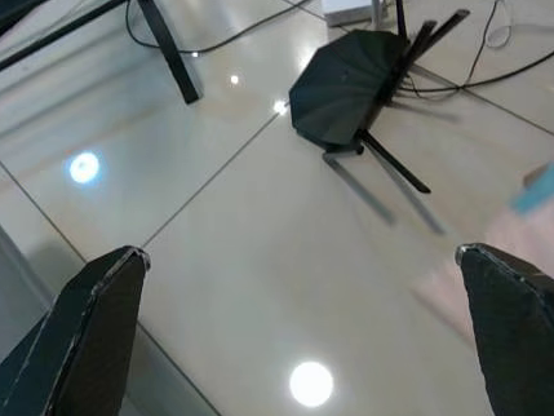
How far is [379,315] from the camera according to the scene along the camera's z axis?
26.94 inches

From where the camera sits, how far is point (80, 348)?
0.247ft

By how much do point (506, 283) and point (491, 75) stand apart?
0.789m

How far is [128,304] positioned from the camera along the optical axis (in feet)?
0.319

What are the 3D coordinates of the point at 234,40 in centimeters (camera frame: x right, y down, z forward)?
(-8.0, -31.6, 100.4)

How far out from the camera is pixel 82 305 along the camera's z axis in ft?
0.268

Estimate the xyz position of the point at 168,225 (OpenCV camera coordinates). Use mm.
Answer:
(-171, 28, 835)

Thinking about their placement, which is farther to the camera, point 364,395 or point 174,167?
point 174,167

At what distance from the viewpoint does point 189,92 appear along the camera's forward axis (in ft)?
3.054

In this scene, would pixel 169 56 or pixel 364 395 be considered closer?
pixel 364 395

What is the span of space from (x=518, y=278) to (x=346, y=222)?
2.214 feet

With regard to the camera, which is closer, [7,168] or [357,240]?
[357,240]

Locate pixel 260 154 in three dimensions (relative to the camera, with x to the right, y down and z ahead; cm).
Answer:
(-2.7, -8.6, 85.5)

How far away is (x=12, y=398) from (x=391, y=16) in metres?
0.933

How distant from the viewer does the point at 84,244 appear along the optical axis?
0.853 m

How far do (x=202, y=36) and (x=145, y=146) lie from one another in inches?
10.49

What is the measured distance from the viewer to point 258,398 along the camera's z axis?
2.212 feet

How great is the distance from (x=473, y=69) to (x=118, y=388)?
0.831 metres

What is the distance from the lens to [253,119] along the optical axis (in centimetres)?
89.1

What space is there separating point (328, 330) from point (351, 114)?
0.327 meters

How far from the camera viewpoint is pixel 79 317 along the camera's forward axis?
79mm
